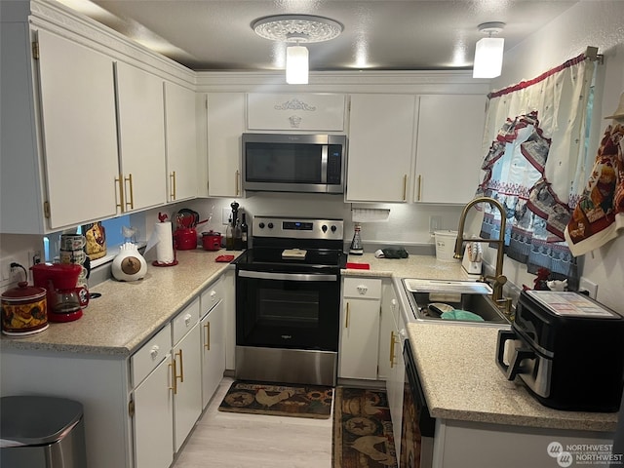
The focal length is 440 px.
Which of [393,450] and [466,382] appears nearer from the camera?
[466,382]

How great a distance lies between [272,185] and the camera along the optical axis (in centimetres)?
321

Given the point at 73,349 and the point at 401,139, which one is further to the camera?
the point at 401,139

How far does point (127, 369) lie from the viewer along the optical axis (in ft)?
5.65

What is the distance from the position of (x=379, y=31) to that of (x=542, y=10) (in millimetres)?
745

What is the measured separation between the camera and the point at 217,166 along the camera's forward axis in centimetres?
329

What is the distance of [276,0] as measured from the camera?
1.85m

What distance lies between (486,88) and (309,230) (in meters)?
1.61

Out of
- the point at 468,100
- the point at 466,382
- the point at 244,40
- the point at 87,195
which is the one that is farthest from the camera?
the point at 468,100

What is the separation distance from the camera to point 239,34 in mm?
2377

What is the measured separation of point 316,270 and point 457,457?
1.73 m

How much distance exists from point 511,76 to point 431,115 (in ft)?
1.90

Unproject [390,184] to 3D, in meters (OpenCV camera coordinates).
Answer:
(0.57, -0.35, 3.18)

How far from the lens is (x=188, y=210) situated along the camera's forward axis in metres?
3.54

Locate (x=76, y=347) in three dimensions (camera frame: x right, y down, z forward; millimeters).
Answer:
(-893, 431, 1674)

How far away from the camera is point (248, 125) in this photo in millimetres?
3207

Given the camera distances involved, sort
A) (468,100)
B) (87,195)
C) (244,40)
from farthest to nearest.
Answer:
(468,100) → (244,40) → (87,195)

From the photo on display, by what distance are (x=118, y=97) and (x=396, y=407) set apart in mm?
2128

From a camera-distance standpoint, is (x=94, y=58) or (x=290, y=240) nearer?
(x=94, y=58)

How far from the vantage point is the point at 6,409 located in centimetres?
163

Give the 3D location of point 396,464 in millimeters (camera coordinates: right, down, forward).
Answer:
(458, 1252, 2396)

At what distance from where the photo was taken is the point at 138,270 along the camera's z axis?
8.22 ft

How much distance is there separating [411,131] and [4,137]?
7.84 ft
